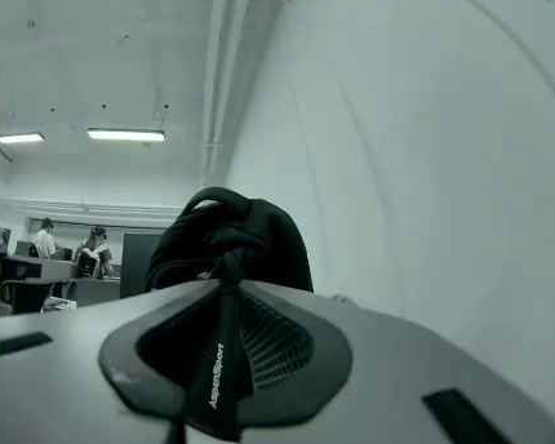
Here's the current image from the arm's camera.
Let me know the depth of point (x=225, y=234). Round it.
About 0.3 m.
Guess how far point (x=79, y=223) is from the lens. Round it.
About 2.5 m.
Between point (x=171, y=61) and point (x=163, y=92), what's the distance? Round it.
About 0.5 m.
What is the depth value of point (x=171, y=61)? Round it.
About 1.5 m.
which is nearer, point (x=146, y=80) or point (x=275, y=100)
Point (x=275, y=100).
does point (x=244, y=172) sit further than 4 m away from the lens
No.
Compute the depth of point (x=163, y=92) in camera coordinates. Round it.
About 1.9 m.
